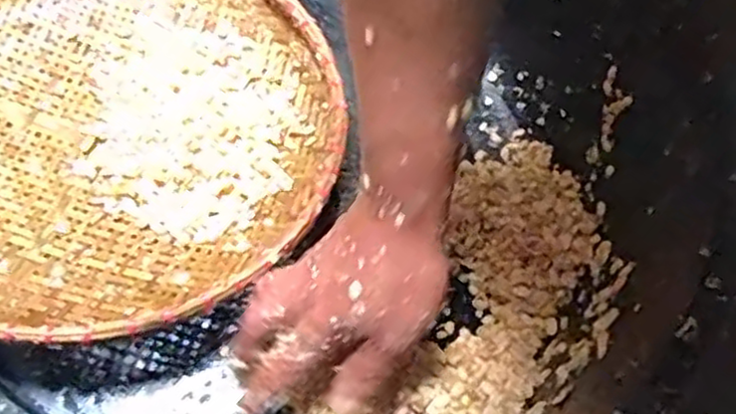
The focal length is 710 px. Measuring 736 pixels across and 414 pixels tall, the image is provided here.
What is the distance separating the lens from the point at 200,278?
1.573ft

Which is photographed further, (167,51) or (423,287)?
(167,51)

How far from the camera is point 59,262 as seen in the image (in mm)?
482

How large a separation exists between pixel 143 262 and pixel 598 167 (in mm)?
327

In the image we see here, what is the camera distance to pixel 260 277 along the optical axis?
17.47 inches

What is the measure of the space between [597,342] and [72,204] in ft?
1.215

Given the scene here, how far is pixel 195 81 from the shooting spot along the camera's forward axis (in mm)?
559

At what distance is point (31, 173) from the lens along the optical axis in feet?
1.702

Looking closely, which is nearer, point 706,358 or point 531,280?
point 706,358

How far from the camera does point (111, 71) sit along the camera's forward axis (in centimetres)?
56.8

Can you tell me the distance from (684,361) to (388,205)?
0.153 m

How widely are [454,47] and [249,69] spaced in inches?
11.21

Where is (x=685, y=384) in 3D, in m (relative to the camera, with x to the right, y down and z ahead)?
(0.132, 0.074, 0.302)

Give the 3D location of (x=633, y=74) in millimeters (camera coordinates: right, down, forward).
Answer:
(176, -89, 477)

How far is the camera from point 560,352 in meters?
0.449

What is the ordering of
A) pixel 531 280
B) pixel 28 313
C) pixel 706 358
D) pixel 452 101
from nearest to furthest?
pixel 706 358 < pixel 452 101 < pixel 28 313 < pixel 531 280

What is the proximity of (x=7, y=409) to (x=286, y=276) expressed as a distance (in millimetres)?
206

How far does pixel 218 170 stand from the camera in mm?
524

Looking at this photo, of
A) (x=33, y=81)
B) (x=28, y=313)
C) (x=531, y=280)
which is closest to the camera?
(x=28, y=313)

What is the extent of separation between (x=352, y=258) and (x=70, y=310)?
203 mm

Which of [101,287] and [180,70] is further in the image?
[180,70]

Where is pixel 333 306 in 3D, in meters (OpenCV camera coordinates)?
(-0.019, 0.054, 0.385)

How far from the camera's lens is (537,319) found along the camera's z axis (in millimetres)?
494
